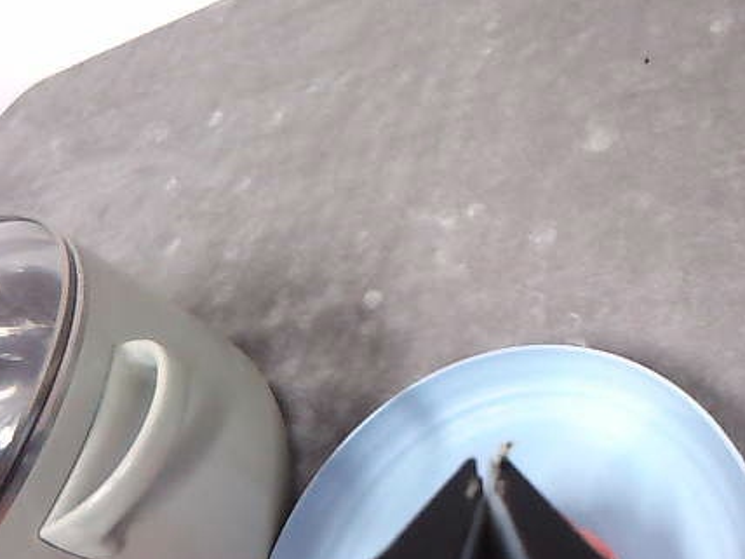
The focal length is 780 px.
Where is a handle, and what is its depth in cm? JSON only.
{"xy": [84, 516], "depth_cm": 24.1}
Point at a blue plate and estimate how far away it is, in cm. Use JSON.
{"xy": [606, 437], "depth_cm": 30.4}
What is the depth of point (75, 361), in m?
0.267
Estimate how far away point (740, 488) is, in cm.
25.4
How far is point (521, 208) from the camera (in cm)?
40.5
